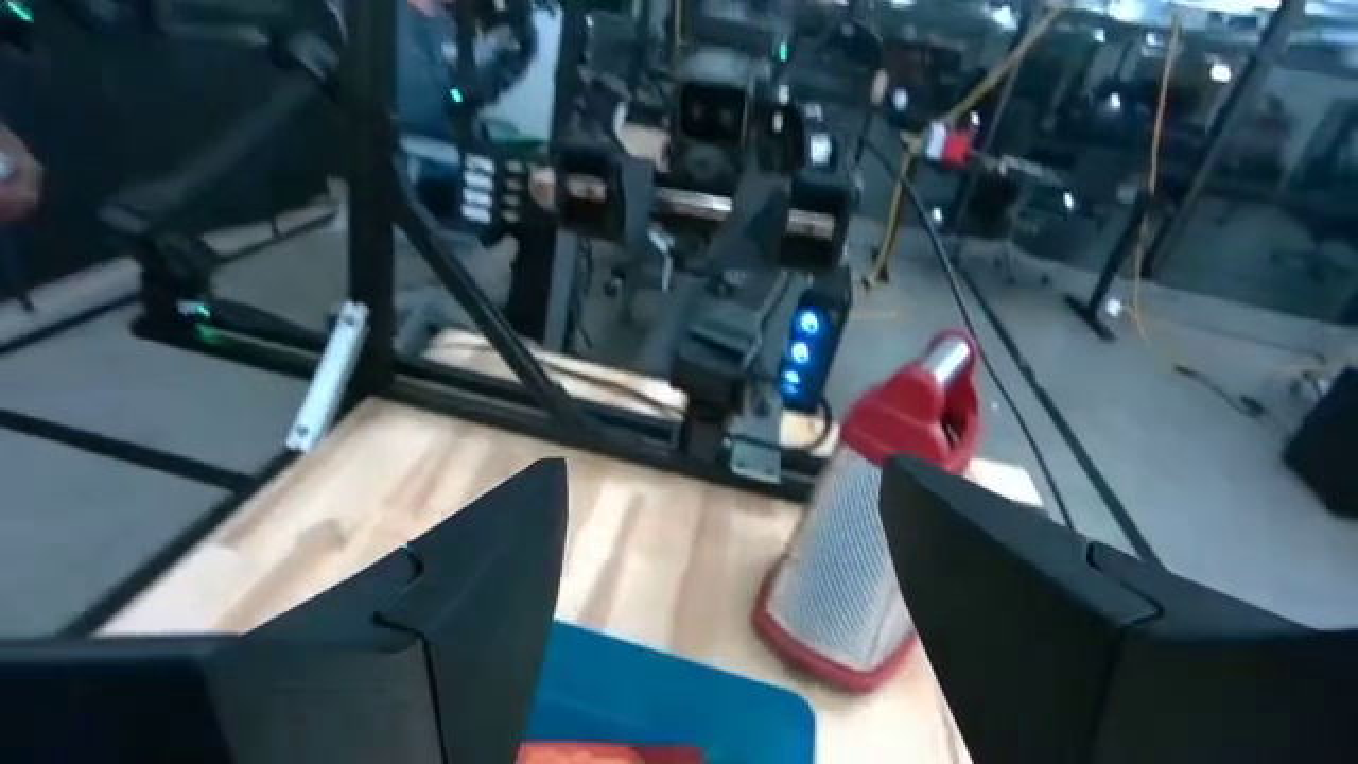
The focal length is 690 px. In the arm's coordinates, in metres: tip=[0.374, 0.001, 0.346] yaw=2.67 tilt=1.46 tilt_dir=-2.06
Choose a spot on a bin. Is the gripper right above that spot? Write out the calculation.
Bin: pixel (660, 712)
Going straight down, the gripper lands: below the image
Offset right in the image ≈ 0.030 m
Offset up in the image ≈ 0.218 m
Image right, in the arm's axes = (cos(yaw), sin(yaw)) = (cos(2.67), sin(2.67)) = (-0.891, 0.454)
Image up, in the arm's axes = (-sin(yaw), cos(yaw)) = (-0.454, -0.891)
Move = offset right · image right + offset up · image up = 0.030 · (-0.891, 0.454) + 0.218 · (-0.454, -0.891) = (-0.126, -0.181) m
Goal = tip + move = (0.374, 0.001) + (-0.126, -0.181) = (0.248, -0.180) m
Distance to move = √((-0.126)² + (-0.181)²) = 0.221 m
Lined up (within 0.02 m)? 0.221 ≥ 0.02, so no
